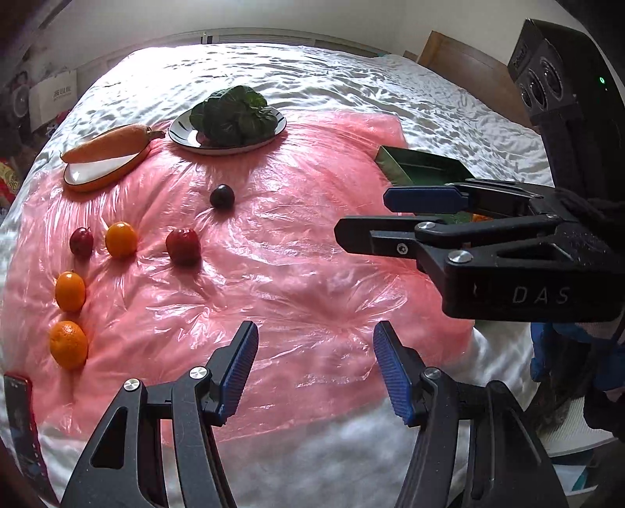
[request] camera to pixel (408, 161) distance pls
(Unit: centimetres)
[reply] 38.2 cm
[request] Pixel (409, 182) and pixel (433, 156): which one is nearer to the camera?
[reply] Pixel (409, 182)
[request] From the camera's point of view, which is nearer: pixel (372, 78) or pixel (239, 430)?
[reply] Pixel (239, 430)
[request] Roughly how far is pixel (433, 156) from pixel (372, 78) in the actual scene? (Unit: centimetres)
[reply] 61.6 cm
